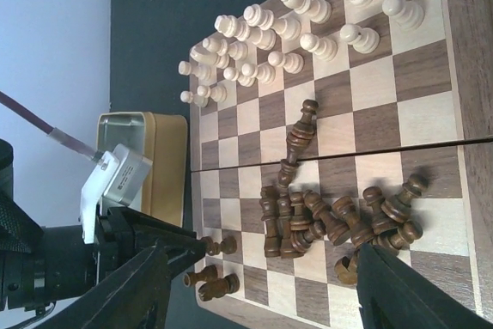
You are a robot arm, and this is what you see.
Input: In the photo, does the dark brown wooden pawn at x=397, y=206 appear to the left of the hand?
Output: No
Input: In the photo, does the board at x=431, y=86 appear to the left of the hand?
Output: No
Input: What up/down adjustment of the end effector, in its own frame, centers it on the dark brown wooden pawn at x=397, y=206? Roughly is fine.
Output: Down: 41 millimetres
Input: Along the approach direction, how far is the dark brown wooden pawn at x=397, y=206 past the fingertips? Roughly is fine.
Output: 85 millimetres
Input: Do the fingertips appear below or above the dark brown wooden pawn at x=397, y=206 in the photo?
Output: Below
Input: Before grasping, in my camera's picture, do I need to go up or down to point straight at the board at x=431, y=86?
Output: Up
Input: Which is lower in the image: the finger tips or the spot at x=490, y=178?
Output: The finger tips
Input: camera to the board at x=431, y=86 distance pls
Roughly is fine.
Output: 188 millimetres
